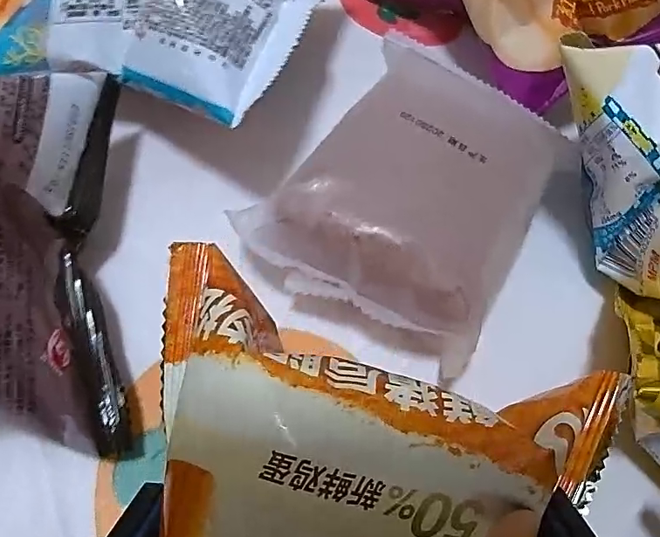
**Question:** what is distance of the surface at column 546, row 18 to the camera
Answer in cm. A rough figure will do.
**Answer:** 20 cm

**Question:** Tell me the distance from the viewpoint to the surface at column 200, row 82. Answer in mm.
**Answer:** 153 mm

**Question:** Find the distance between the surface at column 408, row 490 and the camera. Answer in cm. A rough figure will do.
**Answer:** 9 cm

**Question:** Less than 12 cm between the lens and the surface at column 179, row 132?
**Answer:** no

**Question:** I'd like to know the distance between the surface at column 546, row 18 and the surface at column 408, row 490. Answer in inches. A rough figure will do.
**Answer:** 8 in

